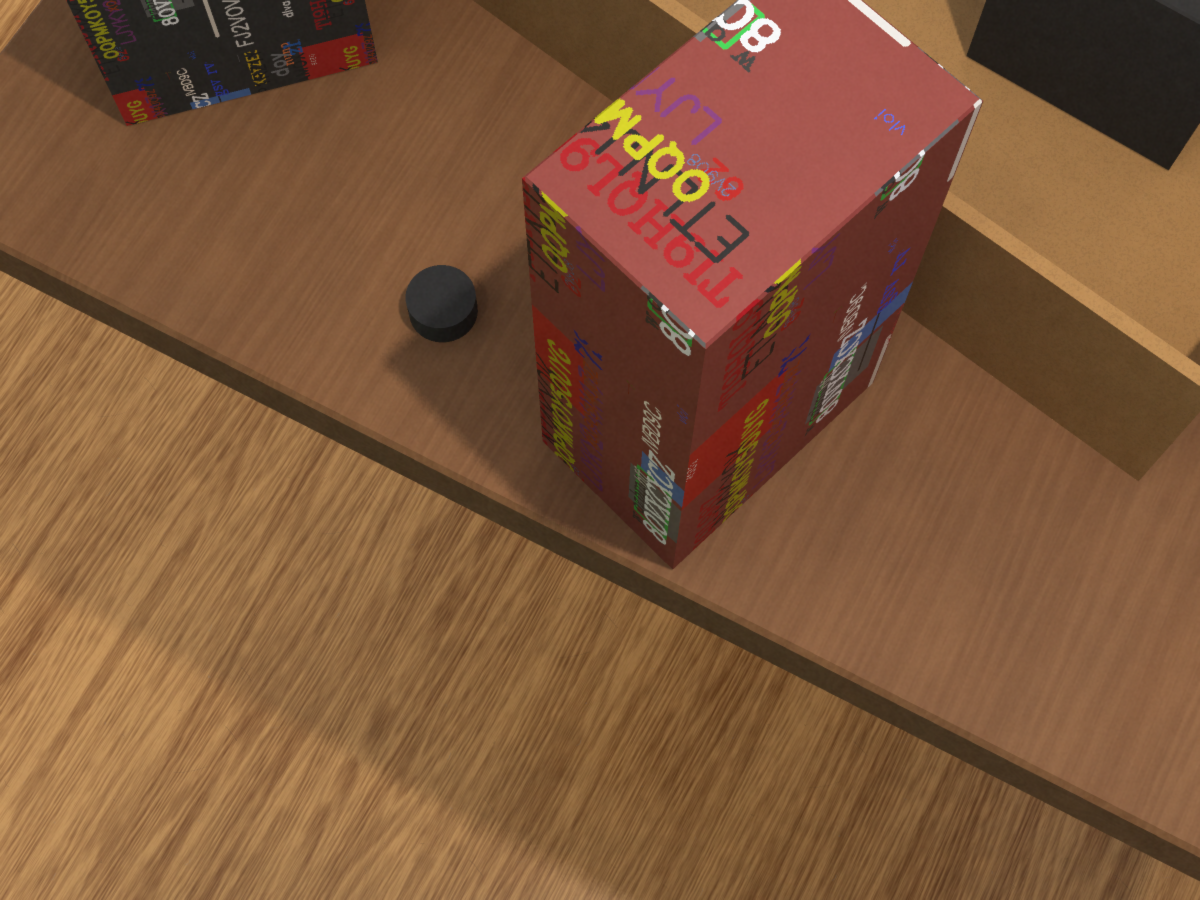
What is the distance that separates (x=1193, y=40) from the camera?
552 millimetres

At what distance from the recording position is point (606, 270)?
0.411 metres

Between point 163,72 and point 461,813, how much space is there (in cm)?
80.3

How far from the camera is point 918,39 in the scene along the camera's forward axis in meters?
0.633

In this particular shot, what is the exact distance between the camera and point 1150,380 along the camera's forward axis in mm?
521

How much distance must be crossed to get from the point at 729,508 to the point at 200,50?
9.64 inches

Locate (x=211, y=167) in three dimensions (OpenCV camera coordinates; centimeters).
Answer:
(-14.1, -10.3, 61.6)

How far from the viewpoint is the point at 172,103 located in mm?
617

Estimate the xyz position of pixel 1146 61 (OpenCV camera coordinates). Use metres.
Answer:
(0.185, -0.131, 0.573)

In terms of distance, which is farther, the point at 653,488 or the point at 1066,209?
the point at 1066,209

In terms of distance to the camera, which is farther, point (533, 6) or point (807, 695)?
point (807, 695)

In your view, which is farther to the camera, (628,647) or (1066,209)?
(628,647)

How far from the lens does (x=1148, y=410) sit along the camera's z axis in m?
0.535

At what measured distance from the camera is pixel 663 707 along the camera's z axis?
131.8cm

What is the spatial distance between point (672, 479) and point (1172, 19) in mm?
230

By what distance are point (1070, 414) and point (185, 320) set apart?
1.006 ft

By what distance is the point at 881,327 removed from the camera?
1.733 feet
